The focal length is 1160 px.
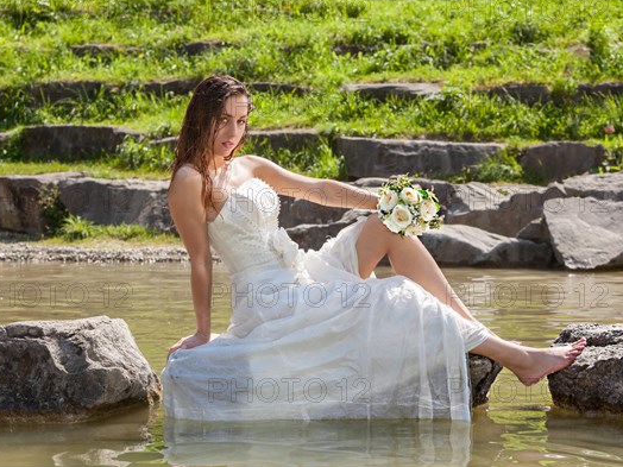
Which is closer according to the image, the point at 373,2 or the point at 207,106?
the point at 207,106

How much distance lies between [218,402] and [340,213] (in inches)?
297

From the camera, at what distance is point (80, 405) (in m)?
5.77

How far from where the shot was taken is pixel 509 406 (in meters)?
6.03

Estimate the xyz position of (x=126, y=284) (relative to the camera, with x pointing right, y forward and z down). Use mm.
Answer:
(-1717, 10833, 475)

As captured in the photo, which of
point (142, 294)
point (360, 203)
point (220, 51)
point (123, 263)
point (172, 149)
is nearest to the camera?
point (360, 203)

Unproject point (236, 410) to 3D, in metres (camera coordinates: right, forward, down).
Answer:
(-0.36, 5.63, 0.86)

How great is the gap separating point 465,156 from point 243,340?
342 inches

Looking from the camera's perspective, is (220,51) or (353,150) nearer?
(353,150)

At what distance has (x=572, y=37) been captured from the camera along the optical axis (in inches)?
674

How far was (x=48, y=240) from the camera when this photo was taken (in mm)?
13778

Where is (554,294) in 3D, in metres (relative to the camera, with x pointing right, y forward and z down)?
(2.09, 9.99, 0.52)

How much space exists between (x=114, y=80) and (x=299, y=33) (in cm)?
297

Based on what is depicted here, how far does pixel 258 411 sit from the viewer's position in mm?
5613

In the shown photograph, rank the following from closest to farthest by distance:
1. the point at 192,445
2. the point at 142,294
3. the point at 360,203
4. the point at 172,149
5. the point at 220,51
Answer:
the point at 192,445
the point at 360,203
the point at 142,294
the point at 172,149
the point at 220,51

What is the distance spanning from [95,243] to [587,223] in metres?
5.56

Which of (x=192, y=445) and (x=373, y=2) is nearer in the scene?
(x=192, y=445)

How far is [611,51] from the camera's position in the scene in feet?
52.3

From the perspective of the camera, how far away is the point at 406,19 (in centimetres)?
1829

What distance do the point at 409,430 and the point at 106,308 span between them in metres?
4.44

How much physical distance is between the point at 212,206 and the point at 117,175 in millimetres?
9150

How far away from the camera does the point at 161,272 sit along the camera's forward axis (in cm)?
1174

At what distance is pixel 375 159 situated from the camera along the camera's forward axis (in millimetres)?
14109
